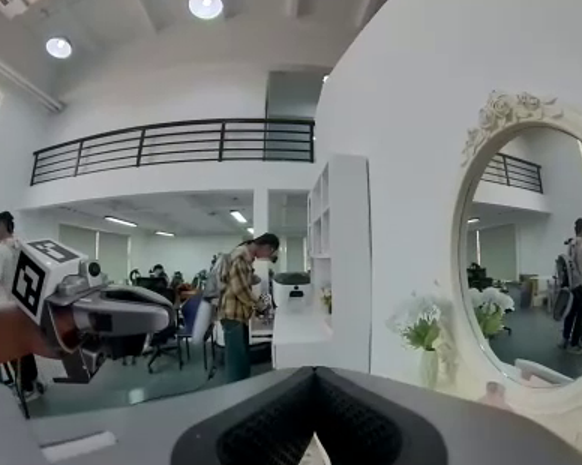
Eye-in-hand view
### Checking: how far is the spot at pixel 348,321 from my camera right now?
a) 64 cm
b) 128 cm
b

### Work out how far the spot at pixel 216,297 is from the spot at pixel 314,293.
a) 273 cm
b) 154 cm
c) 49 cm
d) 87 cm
d

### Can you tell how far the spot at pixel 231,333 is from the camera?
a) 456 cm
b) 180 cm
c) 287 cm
b

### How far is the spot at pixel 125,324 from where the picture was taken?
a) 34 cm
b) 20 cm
b

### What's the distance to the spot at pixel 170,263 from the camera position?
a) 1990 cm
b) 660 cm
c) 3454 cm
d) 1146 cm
b

